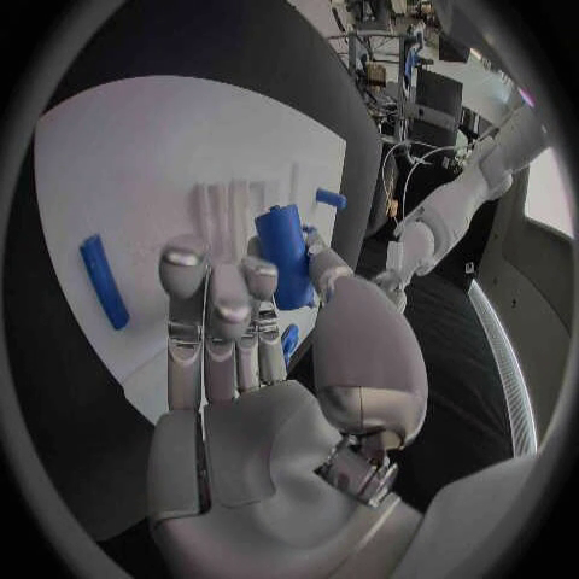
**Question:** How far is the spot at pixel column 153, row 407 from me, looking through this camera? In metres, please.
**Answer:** 0.127 m

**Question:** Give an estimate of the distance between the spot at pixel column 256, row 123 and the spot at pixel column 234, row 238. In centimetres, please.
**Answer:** 9.0 cm

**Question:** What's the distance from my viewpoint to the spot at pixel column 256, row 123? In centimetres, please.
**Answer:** 11.8 cm

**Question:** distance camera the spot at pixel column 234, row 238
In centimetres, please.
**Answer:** 15.1 cm

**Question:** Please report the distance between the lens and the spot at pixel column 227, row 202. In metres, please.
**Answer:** 0.130 m

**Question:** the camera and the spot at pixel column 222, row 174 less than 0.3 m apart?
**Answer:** yes

